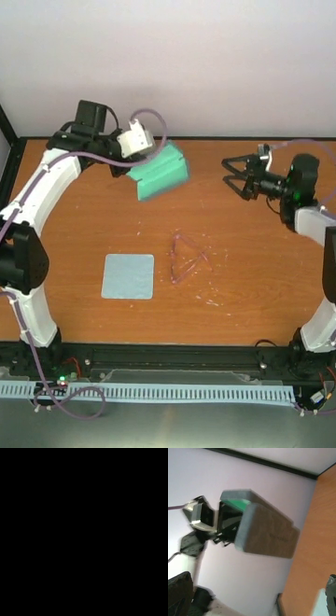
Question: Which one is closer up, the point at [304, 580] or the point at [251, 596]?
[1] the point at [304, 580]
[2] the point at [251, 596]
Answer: [1]

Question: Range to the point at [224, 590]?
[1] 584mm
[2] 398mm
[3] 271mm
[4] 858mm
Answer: [4]

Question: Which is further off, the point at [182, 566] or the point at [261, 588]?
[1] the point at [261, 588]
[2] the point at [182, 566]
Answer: [1]

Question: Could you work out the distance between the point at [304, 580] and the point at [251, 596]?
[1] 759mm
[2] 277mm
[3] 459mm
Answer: [3]

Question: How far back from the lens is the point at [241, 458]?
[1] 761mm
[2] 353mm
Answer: [1]

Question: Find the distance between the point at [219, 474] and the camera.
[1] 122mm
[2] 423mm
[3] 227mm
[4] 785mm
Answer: [4]

